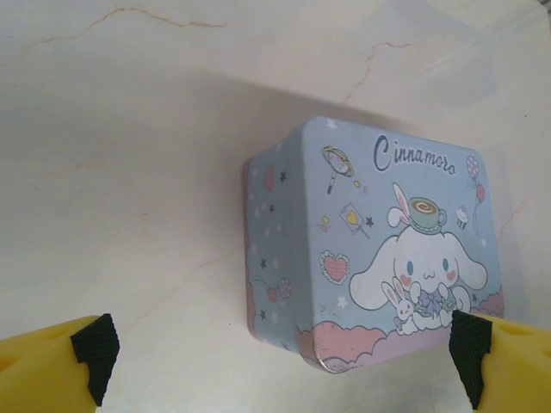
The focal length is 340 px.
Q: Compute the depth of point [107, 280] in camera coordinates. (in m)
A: 0.18 m
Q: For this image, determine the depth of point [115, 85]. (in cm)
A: 20 cm
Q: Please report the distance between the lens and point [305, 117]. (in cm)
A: 27 cm
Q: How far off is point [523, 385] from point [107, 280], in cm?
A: 18 cm
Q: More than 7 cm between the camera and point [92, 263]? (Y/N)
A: Y
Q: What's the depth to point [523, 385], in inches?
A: 3 in
